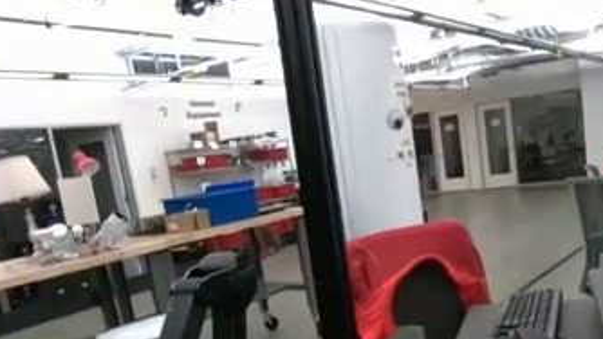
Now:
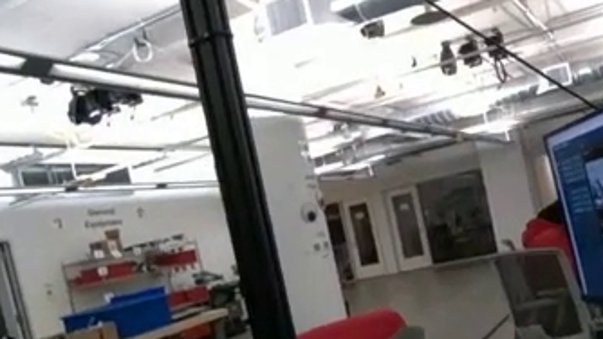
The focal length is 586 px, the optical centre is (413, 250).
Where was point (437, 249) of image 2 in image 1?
[525, 169]
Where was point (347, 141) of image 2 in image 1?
[443, 49]
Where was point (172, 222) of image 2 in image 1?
[266, 119]
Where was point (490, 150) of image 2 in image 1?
[592, 69]
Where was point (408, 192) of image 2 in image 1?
[502, 106]
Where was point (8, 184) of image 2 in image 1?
[120, 71]
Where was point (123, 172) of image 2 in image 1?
[223, 66]
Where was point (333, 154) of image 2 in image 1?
[427, 61]
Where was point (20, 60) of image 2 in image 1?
out of view
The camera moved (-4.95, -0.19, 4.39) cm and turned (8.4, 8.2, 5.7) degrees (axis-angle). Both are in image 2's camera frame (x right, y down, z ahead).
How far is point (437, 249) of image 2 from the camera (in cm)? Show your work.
Match in image 1: (525, 169)
Lens distortion: small
Corrected for the turn = (525, 169) rotated by (-8.4, -8.2, -5.7) degrees = (435, 250)
Parallax in x = 435 - 437 = -2 px, too small to triangulate
Estimated depth: about 556.3 cm
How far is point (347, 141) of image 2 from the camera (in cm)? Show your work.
Match in image 1: (443, 49)
Lens distortion: small
Corrected for the turn = (443, 49) rotated by (-8.4, -8.2, -5.7) degrees = (344, 142)
Parallax in x = 344 - 347 = -3 px, too small to triangulate
Estimated depth: about 541.1 cm
